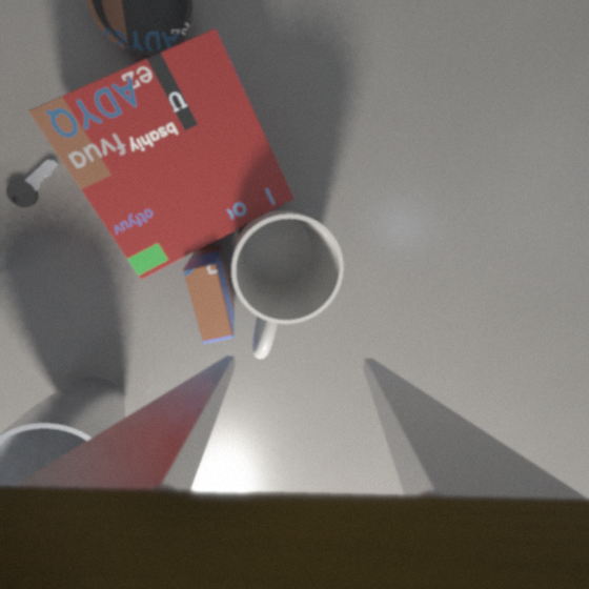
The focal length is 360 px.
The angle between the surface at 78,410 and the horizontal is 84 degrees.
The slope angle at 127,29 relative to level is 0 degrees.
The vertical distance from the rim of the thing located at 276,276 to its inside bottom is 6.8 cm.
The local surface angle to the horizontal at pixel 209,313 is 0 degrees.
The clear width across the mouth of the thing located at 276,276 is 6.6 cm.
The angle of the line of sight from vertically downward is 20 degrees.
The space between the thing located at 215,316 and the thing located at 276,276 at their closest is 0.8 cm.
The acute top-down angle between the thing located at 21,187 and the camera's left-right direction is 48 degrees.
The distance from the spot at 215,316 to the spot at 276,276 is 7.8 cm.
